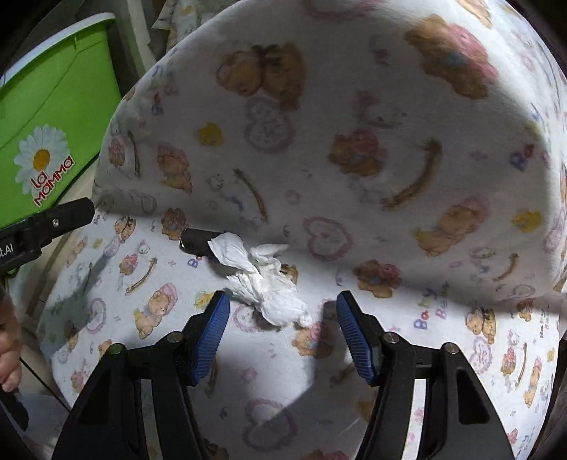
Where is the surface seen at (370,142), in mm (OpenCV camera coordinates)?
(34, -37, 74)

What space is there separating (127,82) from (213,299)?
499 mm

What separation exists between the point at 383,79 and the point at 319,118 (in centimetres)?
3.0

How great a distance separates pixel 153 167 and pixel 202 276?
8.7cm

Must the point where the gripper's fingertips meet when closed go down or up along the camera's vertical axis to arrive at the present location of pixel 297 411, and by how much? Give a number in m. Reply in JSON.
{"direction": "down", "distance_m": 0.061}

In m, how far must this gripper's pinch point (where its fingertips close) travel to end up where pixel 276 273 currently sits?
0.02

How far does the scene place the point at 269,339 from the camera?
0.399ft

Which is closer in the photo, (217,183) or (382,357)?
(382,357)

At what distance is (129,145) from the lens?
0.374 ft

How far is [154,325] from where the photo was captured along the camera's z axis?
12.9cm

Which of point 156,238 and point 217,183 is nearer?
point 217,183

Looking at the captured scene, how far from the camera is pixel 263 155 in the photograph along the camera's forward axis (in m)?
0.10

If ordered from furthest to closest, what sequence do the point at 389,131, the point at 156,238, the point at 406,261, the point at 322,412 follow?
the point at 156,238, the point at 406,261, the point at 322,412, the point at 389,131

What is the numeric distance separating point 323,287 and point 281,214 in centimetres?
5.4

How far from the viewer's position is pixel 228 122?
0.297 feet

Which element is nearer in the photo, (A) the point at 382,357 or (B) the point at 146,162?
(A) the point at 382,357

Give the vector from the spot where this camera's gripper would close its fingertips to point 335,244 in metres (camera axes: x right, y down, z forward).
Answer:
(0.031, -0.032, 0.003)

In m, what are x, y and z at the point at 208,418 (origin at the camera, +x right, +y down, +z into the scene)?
(-0.045, 0.109, 0.092)

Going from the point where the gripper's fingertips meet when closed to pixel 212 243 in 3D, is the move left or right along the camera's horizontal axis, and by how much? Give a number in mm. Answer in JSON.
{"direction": "left", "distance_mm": 49}

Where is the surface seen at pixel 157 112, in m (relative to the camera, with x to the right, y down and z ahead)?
(-0.069, -0.069, 0.090)

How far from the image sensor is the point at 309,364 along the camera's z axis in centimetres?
11.0

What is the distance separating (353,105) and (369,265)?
0.325 feet

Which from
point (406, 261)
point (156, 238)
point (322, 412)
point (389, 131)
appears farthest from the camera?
point (156, 238)

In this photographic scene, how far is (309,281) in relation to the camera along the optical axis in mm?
141

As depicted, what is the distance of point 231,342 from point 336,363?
2.54 inches

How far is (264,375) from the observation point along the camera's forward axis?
108mm

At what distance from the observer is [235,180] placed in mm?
122
